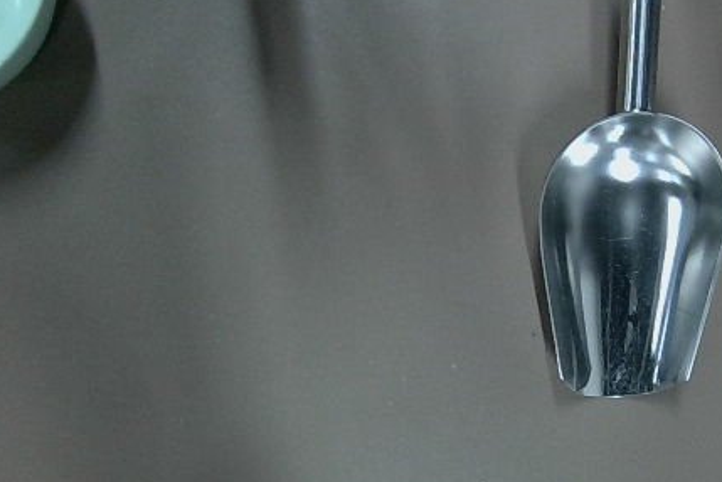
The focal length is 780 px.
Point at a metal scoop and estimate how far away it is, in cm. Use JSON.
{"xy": [635, 208], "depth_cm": 38.8}
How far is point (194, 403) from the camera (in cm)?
39.0
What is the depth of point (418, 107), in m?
0.404
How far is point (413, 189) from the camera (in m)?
0.404
